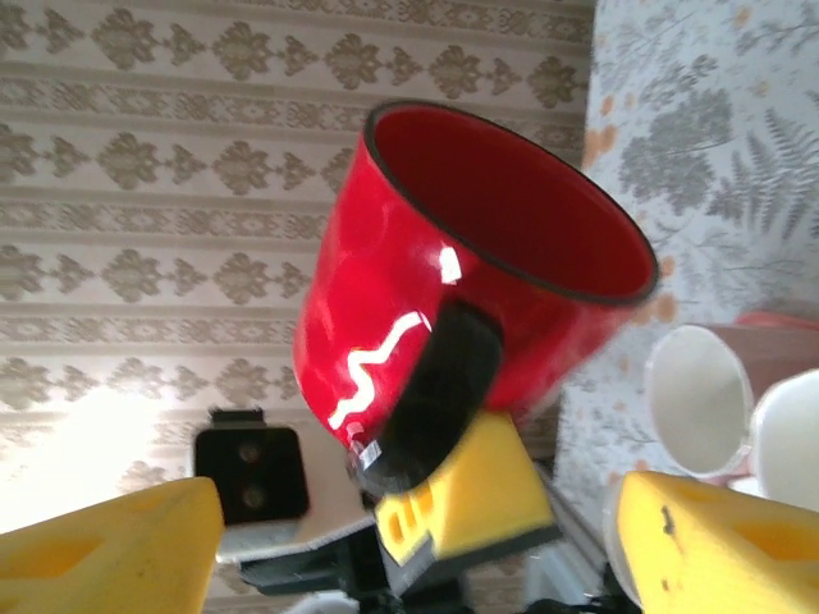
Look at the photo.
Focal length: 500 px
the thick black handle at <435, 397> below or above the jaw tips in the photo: above
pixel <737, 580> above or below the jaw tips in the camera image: below
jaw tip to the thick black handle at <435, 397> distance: 22mm
